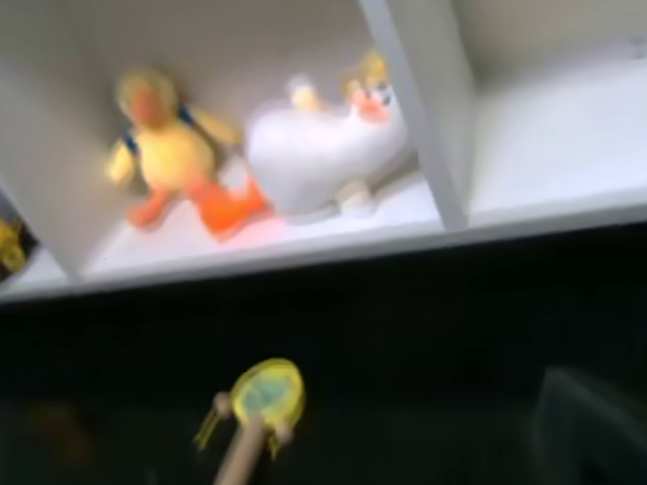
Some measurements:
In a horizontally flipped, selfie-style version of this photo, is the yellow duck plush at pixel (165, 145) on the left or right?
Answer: right
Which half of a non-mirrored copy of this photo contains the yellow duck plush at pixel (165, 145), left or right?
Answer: left
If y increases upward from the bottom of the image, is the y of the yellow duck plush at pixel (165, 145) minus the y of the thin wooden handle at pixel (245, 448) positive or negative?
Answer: positive
